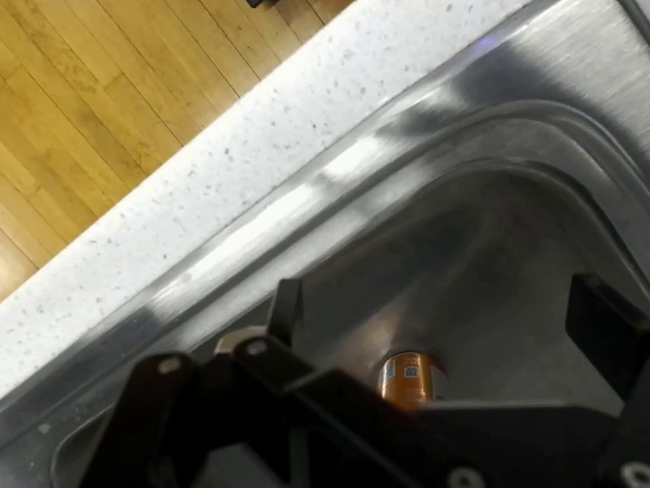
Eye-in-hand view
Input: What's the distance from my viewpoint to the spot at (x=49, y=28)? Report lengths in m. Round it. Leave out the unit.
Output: 1.09
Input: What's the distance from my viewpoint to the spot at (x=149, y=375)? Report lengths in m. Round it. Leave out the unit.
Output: 0.11
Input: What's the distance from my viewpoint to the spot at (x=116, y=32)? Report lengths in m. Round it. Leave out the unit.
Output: 1.07
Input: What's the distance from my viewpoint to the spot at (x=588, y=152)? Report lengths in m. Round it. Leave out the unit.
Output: 0.20
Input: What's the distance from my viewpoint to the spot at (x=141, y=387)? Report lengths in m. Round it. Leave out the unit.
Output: 0.10
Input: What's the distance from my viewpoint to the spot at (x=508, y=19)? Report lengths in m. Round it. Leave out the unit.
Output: 0.19
